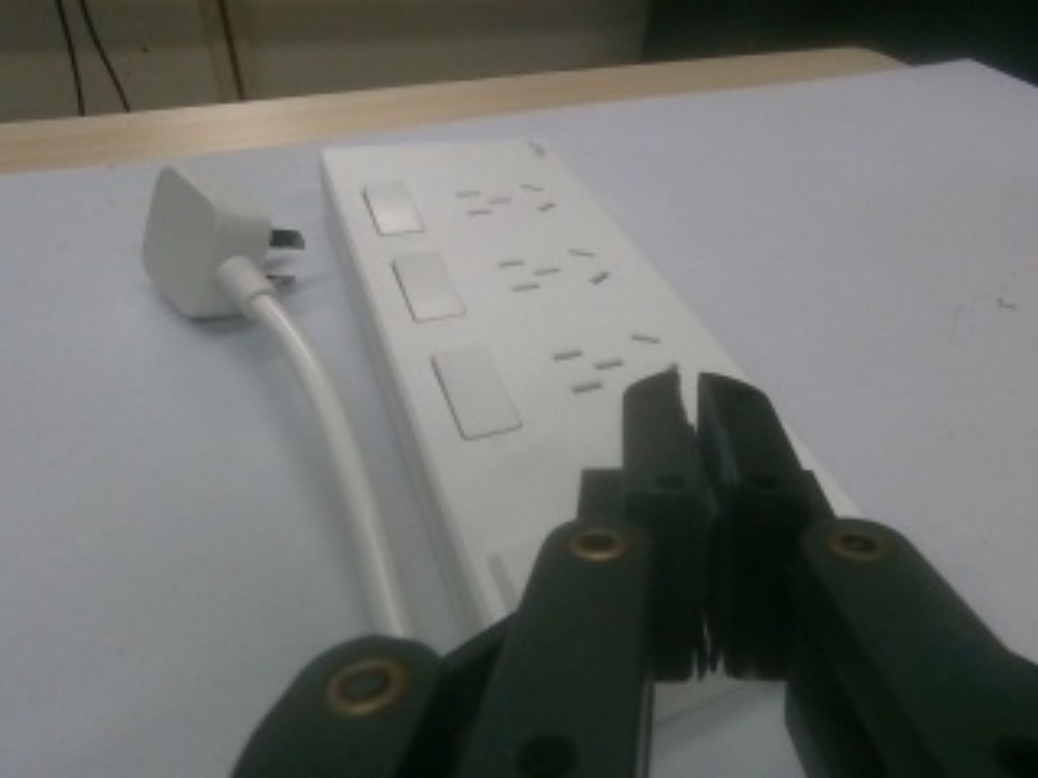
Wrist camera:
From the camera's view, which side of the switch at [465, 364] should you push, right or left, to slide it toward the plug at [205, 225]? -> Right.
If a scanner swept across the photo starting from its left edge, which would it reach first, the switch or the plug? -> The plug.
